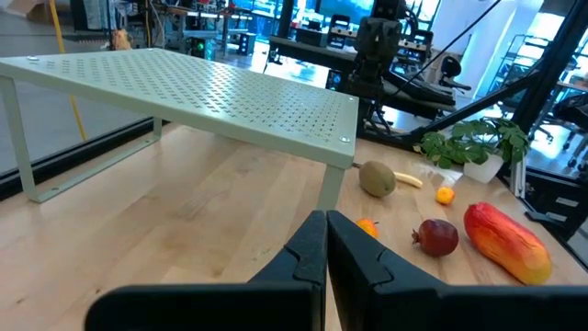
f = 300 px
The kiwi is where the mango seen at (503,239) has to end up. Which way does it move, left or right? left
Against the kiwi, is the mango down or up in the picture? down
If the gripper moves 40 centimetres straight forward, do its fingertips overshoot the position level with the mango? yes
Suppose the gripper extends 70 centimetres forward. Do the fingertips end up beyond the point level with the kiwi? yes
